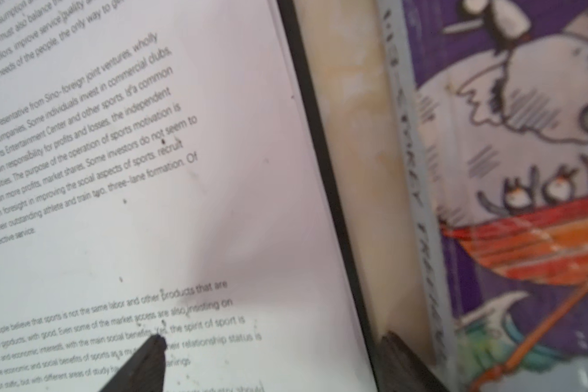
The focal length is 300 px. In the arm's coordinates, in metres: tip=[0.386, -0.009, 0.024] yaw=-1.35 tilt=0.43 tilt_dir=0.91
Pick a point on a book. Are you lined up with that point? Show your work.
Book: pixel (561, 145)
Where the gripper would land: (274, 332)
Gap right in the picture ~ 0.064 m
Gap up in the picture ~ 0.061 m
Picture right, in the arm's axes = (cos(yaw), sin(yaw)) = (cos(-1.35), sin(-1.35)) = (0.219, -0.976)
Picture up, in the arm's axes = (-sin(yaw), cos(yaw)) = (0.976, 0.219)
Move = gap right * picture right + gap up * picture up = 0.064 * (0.219, -0.976) + 0.061 * (0.976, 0.219) = (0.074, -0.049) m
Goal = tip + move = (0.386, -0.009) + (0.074, -0.049) = (0.460, -0.058) m
Length of the move = sqrt(0.074**2 + (-0.049)**2) = 0.089 m
Lined up (within 0.02 m)? 0.089 >= 0.02, so no
